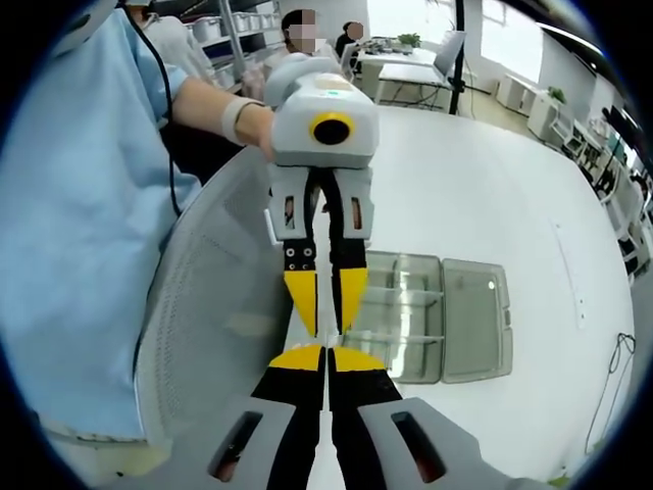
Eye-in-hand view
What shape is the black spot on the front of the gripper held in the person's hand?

It is round.

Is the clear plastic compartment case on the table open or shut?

The case is open.

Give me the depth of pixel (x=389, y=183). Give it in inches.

16.0 inches

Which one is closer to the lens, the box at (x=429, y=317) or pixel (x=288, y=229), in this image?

Pixel (x=288, y=229)

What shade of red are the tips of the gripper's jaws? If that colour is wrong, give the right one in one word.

Yellow

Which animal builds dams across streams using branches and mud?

The beaver

